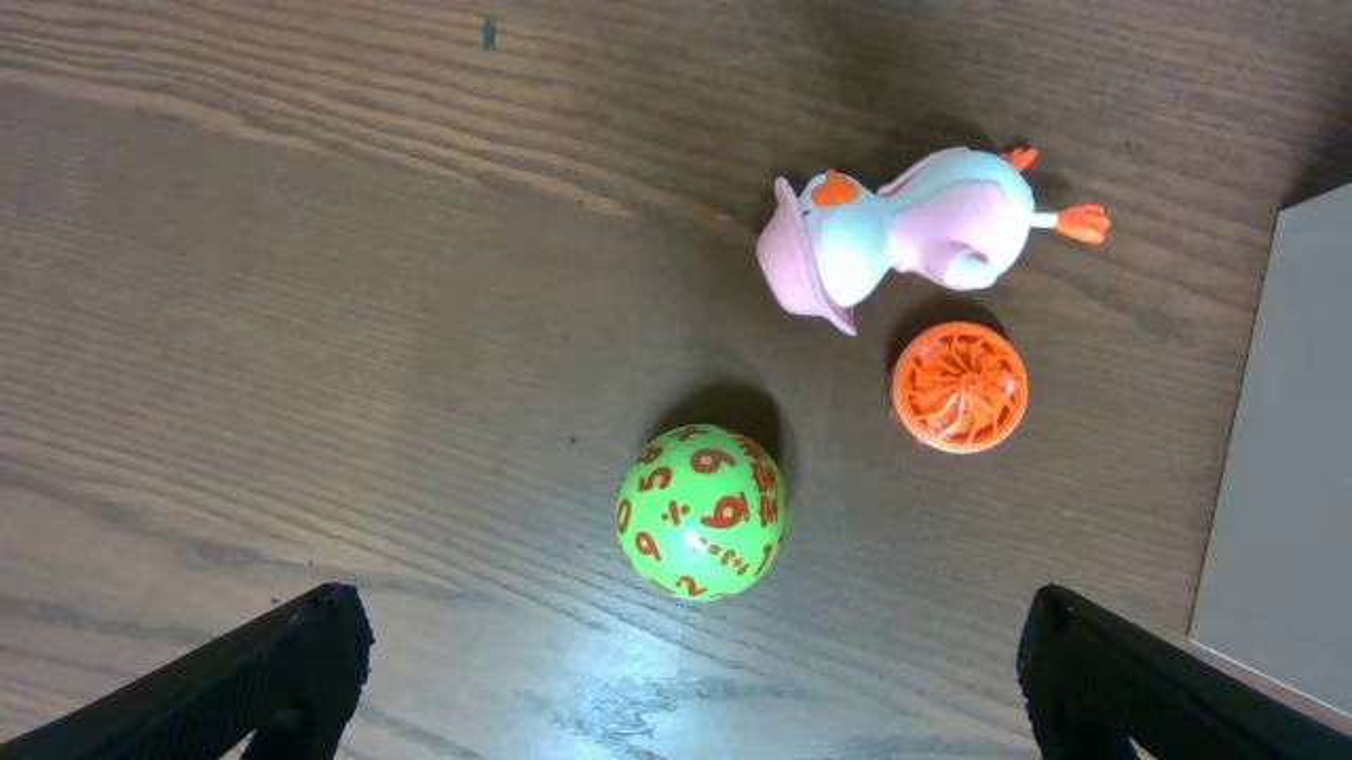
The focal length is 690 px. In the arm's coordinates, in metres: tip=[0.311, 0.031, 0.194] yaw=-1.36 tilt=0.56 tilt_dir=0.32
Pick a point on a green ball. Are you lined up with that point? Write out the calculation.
Green ball: at (702, 505)
Where the gripper would land: (704, 519)
Gap right in the picture ≈ -0.001 m
Gap up in the picture ≈ 0.004 m
Picture right, in the arm's axes = (cos(yaw), sin(yaw)) = (cos(-1.36), sin(-1.36)) = (0.209, -0.978)
Picture up, in the arm's axes = (-sin(yaw), cos(yaw)) = (0.978, 0.209)
Move = gap right * picture right + gap up * picture up = -0.001 * (0.209, -0.978) + 0.004 * (0.978, 0.209) = (0.004, 0.002) m
Goal = tip + move = (0.311, 0.031) + (0.004, 0.002) = (0.315, 0.033) m
Length of the move = sqrt(0.004^2 + 0.002^2) = 0.004 m
Lined up (within 0.02 m)? 0.004 < 0.02, so yes
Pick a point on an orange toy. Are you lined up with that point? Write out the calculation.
Orange toy: at (960, 376)
Where the gripper would land: (704, 519)
Gap right in the picture ≈ 0.099 m
Gap up in the picture ≈ 0.053 m
Picture right, in the arm's axes = (cos(yaw), sin(yaw)) = (cos(-1.36), sin(-1.36)) = (0.209, -0.978)
Picture up, in the arm's axes = (-sin(yaw), cos(yaw)) = (0.978, 0.209)
Move = gap right * picture right + gap up * picture up = 0.099 * (0.209, -0.978) + 0.053 * (0.978, 0.209) = (0.073, -0.086) m
Goal = tip + move = (0.311, 0.031) + (0.073, -0.086) = (0.384, -0.055) m
Length of the move = sqrt(0.073^2 + (-0.086)^2) = 0.113 m
Lined up (within 0.02 m)? 0.113 >= 0.02, so no
